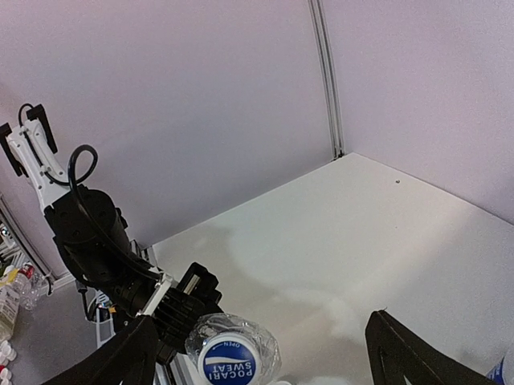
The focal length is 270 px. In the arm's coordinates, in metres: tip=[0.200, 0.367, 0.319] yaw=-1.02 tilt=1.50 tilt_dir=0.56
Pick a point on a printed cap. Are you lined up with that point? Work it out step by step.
Printed cap: pixel (228, 358)
Where the gripper would land if lowered straight down: below the image
Error right in the image ≈ -0.020 m
Error up in the image ≈ 0.002 m
Image right, in the arm's axes = (cos(yaw), sin(yaw)) = (cos(-1.02), sin(-1.02)) = (0.523, -0.852)
Image up, in the arm's axes = (-sin(yaw), cos(yaw)) = (0.852, 0.523)
Move = error right · image right + error up · image up = -0.020 · (0.523, -0.852) + 0.002 · (0.852, 0.523) = (-0.009, 0.018) m
Goal = tip + move = (0.200, 0.367) + (-0.009, 0.018) = (0.191, 0.385) m
Length of the move = √((-0.009)² + 0.018²) = 0.02012 m
Lined up (within 0.02 m)? 0.02012 ≥ 0.02, so no
